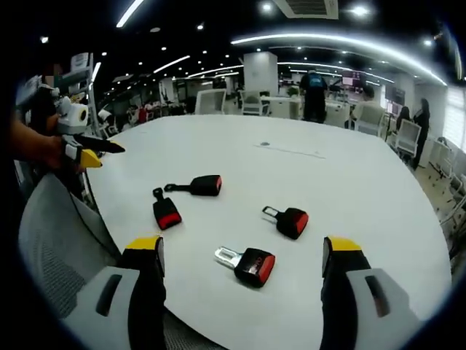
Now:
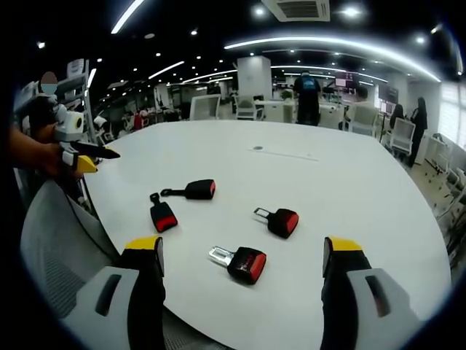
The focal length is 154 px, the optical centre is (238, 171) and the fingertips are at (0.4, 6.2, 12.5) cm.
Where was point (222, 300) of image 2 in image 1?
[228, 303]
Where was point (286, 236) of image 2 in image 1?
[295, 237]
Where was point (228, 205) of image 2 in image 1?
[235, 202]
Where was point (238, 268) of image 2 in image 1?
[246, 271]
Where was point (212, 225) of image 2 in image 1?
[218, 223]
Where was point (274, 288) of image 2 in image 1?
[282, 291]
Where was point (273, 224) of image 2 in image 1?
[282, 223]
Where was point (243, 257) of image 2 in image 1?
[251, 259]
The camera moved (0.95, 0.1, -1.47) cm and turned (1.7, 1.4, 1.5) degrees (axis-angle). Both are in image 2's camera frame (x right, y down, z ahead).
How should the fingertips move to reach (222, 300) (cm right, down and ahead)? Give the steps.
In image 1: (228, 303)
Lens distortion: too large to triangulate
Depth by eye ≈ 16.0 cm
Right of the camera ≈ -2.3 cm
Down from the camera ≈ 18.4 cm
Offset = (right, down, depth) − fingertips = (-2.3, 18.4, 16.0) − (0.4, 6.2, 12.5) = (-2.7, 12.2, 3.5) cm
Would closing now pinch that exact spot? no
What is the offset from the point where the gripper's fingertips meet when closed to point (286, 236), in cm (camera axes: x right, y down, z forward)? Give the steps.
In image 1: (295, 237)
Lens distortion: too large to triangulate
Depth by eye ≈ 25.1 cm
Right of the camera ≈ 8.7 cm
Down from the camera ≈ 11.8 cm
Offset = (right, down, depth) − fingertips = (8.7, 11.8, 25.1) − (0.4, 6.2, 12.5) = (8.3, 5.6, 12.6) cm
Would closing now pinch that exact spot? no
